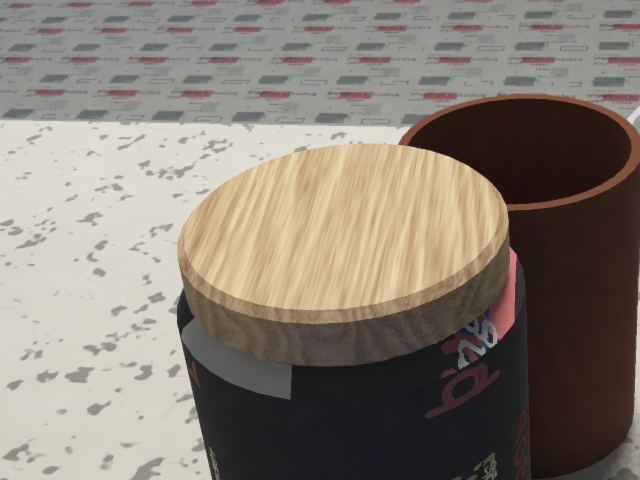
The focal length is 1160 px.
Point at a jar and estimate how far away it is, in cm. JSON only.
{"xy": [356, 320], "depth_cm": 23.9}
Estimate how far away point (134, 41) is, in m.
2.738
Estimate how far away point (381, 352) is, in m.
0.244
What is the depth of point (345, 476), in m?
0.257
